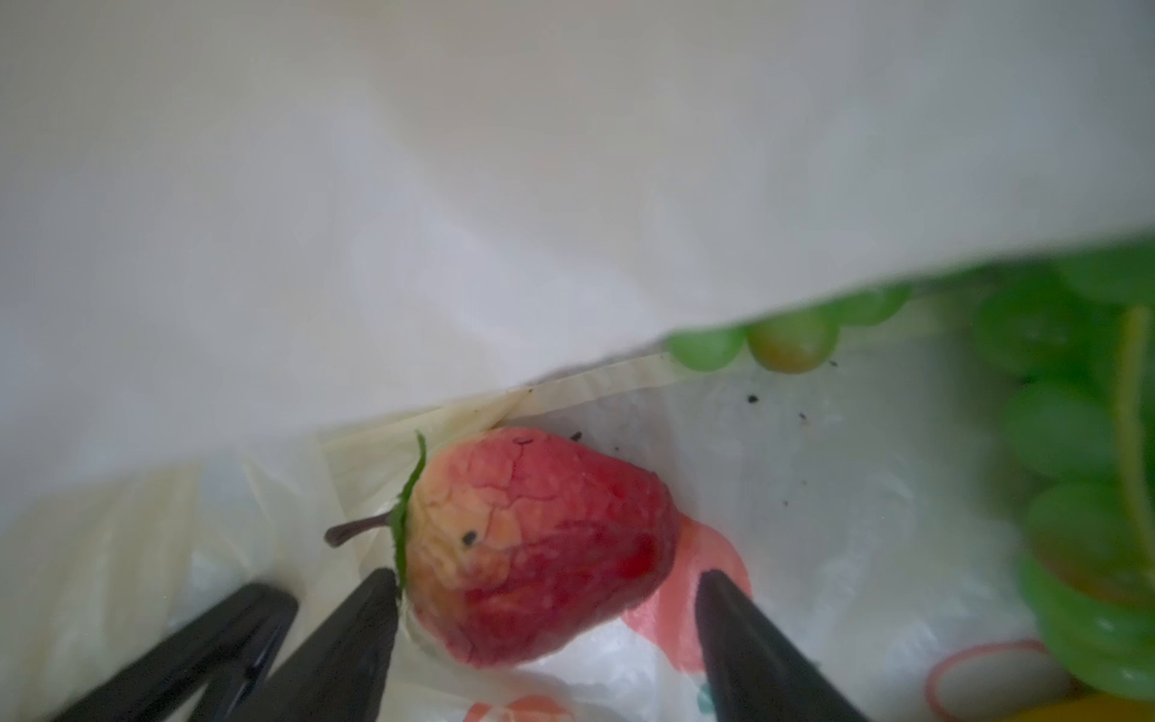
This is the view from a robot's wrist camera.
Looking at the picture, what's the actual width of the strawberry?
Probably around 6 centimetres.
